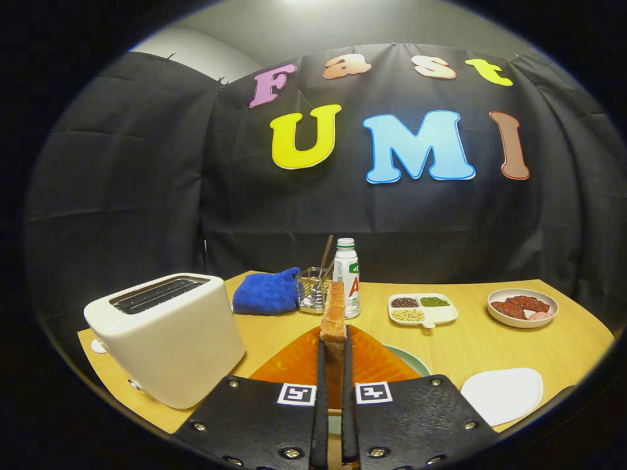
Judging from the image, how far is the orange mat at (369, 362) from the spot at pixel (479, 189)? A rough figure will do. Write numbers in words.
seventy centimetres
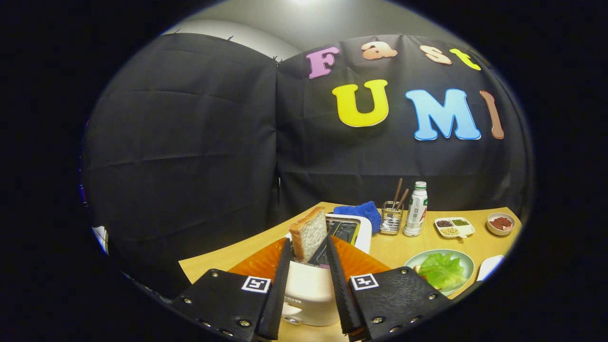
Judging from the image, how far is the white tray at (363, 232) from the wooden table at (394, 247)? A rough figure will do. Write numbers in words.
twenty-eight centimetres
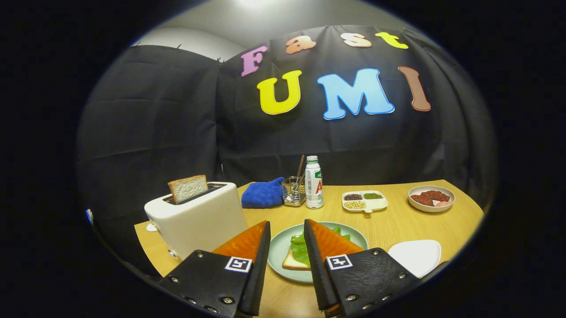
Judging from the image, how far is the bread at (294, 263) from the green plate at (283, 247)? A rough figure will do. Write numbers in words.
seven centimetres
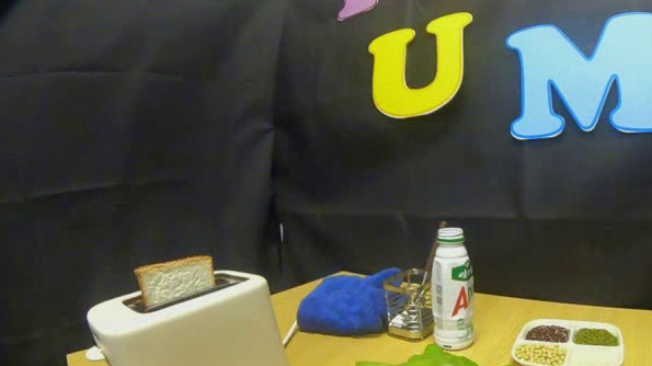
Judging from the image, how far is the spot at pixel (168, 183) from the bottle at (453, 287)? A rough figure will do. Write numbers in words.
ninety-six centimetres
